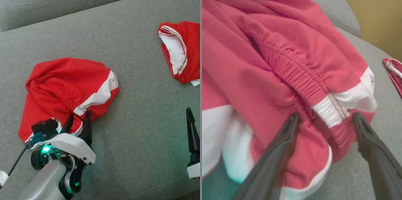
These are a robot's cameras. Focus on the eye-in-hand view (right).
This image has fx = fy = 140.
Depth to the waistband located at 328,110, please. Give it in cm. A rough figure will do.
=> around 9 centimetres
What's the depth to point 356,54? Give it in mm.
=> around 157 millimetres
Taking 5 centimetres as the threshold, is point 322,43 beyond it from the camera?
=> yes
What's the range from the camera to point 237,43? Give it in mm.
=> around 99 millimetres
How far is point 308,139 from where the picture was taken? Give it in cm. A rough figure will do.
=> around 10 centimetres
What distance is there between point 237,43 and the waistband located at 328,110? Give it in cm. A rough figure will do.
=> around 8 centimetres
